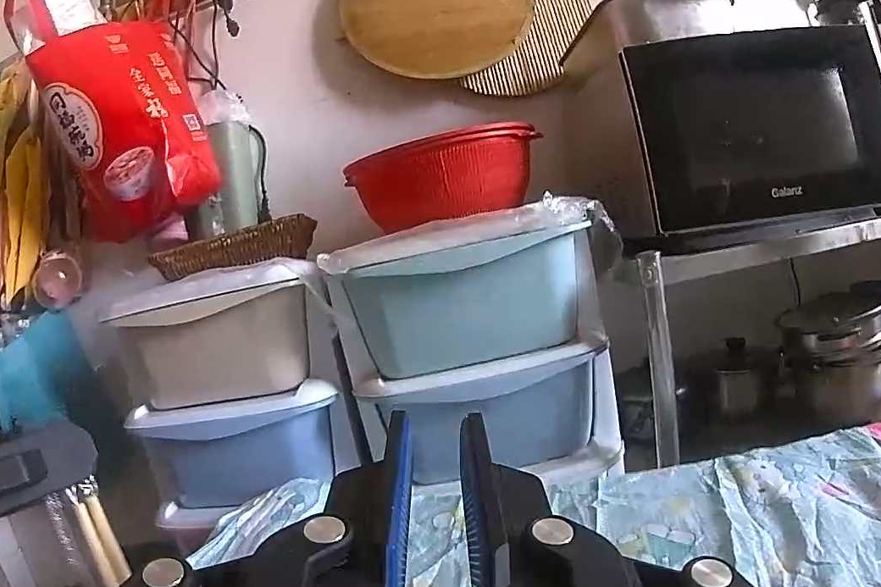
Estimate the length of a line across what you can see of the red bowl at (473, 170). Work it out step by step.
True span ≈ 24.5 cm
Edges: (359, 195), (529, 158)
Span in pixels = √((529 - 359)² + (195 - 158)²) = 174 px
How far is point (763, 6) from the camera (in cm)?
93.3
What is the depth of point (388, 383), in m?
0.654
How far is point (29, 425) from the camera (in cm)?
73.9
